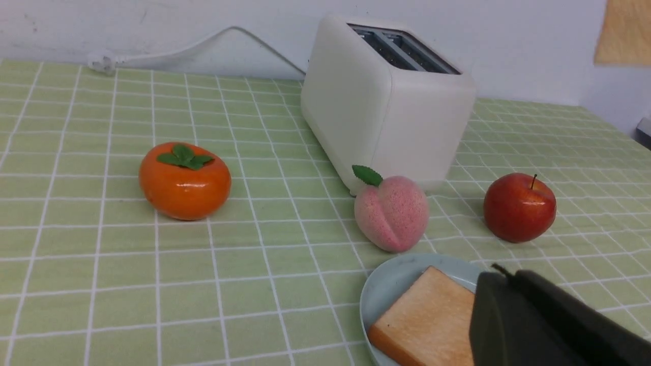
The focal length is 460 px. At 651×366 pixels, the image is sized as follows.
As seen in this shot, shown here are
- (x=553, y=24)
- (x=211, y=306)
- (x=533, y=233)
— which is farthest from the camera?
(x=553, y=24)

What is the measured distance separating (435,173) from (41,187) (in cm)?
41.1

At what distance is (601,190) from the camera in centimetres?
72.5

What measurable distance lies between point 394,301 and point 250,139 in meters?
0.30

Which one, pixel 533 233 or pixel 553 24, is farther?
pixel 553 24

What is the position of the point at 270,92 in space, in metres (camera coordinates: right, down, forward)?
(-0.094, -0.154, 0.733)

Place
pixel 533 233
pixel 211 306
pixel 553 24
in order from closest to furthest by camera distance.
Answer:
pixel 211 306 < pixel 533 233 < pixel 553 24

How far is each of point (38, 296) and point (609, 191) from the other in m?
0.77

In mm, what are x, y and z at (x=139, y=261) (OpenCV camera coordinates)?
(-164, 62, 398)

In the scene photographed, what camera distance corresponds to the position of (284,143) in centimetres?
61.3

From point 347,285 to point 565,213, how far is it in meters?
0.37

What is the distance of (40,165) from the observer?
46.1 cm

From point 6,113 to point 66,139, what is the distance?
0.08 metres

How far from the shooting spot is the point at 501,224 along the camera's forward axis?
518mm

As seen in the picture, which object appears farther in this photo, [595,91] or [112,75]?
[595,91]

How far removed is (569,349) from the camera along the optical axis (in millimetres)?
85

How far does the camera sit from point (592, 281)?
51.6 centimetres

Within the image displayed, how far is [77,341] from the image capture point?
0.33 meters

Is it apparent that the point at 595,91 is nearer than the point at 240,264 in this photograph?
No

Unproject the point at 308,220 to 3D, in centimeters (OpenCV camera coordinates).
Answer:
(-2.2, 3.4, 49.1)

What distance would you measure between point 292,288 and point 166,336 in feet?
0.37

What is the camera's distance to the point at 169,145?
0.44m

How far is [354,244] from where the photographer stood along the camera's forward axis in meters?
0.47
